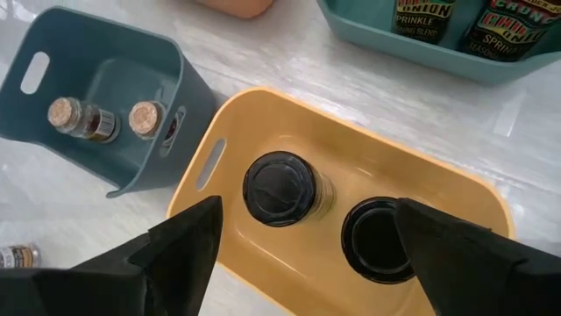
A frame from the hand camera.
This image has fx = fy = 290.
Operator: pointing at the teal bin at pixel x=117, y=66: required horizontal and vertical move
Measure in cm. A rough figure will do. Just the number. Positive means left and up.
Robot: [21, 4]
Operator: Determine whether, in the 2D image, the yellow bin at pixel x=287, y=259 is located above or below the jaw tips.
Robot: below
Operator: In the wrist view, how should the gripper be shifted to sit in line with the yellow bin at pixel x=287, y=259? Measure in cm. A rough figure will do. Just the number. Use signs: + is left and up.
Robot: [1, -12]
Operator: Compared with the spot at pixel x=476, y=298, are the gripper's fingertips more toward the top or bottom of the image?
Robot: top
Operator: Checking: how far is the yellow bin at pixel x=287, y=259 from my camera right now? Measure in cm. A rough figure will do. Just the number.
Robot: 25
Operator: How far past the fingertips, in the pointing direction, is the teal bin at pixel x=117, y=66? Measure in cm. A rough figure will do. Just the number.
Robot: 27
